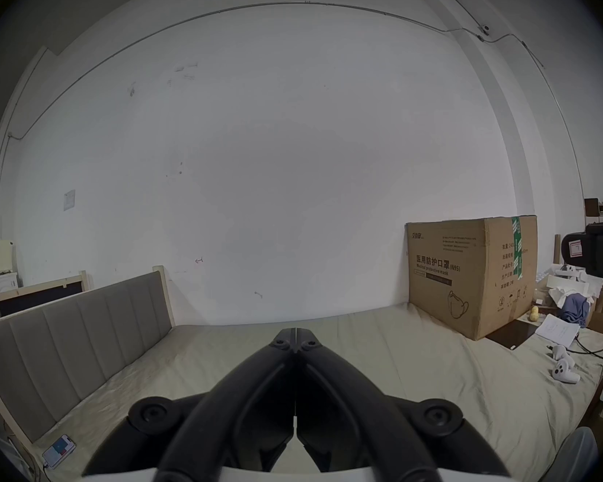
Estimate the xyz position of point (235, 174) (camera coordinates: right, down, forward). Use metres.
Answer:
(-0.379, -0.385, 1.110)

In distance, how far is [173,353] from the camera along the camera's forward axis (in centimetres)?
74.9

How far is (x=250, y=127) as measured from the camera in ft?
3.620

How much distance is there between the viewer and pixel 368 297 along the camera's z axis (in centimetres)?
118.3

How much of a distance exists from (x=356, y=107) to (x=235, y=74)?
863 mm

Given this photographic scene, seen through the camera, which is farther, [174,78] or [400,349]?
[174,78]

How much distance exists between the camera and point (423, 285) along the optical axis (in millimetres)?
1032

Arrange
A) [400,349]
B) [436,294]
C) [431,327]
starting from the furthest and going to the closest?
[436,294]
[431,327]
[400,349]

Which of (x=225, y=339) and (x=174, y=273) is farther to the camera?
(x=174, y=273)

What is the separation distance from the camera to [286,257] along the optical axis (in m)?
1.145

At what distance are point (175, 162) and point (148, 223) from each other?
0.421m

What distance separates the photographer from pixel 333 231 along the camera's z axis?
1.156 m

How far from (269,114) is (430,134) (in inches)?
44.15

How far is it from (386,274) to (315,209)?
0.583 meters

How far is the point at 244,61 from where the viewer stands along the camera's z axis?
1.078 meters

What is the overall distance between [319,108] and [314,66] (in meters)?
0.392

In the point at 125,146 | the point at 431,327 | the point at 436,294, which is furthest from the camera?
the point at 125,146

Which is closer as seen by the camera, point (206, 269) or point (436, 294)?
point (436, 294)

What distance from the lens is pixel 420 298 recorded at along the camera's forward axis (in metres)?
1.054

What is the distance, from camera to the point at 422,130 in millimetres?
1162

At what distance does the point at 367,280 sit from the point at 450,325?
548mm

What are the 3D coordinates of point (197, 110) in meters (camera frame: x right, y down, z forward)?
(-0.678, -0.862, 1.074)

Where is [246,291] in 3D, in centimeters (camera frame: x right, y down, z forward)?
(-31.6, 29.2, 113.6)
